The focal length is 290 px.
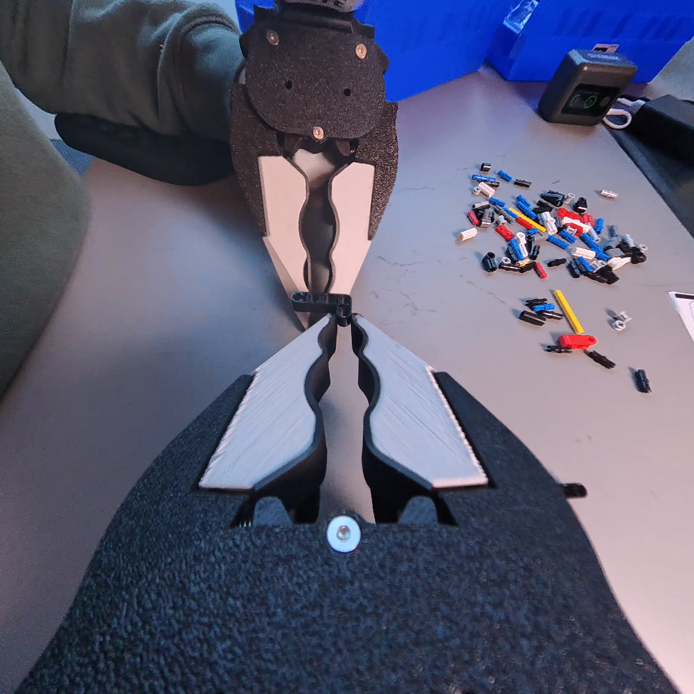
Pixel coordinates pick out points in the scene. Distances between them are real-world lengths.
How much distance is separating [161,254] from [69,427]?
131 millimetres

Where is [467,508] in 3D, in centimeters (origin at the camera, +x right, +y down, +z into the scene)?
(2.5, 3.3, 6.0)

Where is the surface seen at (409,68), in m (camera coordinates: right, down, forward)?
(0.072, -0.324, 0.338)

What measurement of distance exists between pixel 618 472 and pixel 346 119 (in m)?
0.254

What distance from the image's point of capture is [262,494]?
6.3 cm

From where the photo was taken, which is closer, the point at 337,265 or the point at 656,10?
the point at 337,265

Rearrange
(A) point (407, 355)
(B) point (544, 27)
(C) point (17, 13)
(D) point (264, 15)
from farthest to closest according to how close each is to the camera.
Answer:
1. (B) point (544, 27)
2. (C) point (17, 13)
3. (D) point (264, 15)
4. (A) point (407, 355)

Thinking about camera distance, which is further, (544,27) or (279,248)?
(544,27)

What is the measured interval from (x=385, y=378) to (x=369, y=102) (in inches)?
6.05

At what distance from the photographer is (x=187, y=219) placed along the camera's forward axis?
9.52 inches

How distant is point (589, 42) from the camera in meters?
0.401

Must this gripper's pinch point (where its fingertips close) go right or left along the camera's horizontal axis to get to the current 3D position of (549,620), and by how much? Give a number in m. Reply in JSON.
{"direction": "right", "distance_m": 0.029}

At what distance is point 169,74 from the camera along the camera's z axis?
0.236m

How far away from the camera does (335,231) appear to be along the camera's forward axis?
17.9cm

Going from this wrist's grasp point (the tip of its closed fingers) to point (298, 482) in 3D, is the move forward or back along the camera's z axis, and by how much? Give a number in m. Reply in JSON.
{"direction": "back", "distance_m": 0.084}

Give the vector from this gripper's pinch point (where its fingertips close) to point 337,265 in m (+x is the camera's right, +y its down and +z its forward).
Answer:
(-0.006, -0.036, 0.026)

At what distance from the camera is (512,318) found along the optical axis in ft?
0.725

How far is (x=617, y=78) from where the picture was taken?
0.336 meters

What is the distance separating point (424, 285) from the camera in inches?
9.06

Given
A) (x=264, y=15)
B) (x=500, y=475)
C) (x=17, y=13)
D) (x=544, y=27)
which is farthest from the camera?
(x=544, y=27)

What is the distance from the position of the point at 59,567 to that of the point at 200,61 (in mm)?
339

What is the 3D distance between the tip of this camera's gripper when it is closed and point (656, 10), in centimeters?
63.3

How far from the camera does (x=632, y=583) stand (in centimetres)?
14.6

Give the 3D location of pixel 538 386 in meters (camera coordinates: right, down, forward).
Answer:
(0.128, 0.026, 0.196)

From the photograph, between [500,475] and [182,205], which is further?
[182,205]

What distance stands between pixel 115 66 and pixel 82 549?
35.3cm

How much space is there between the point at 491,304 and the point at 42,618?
30.1 cm
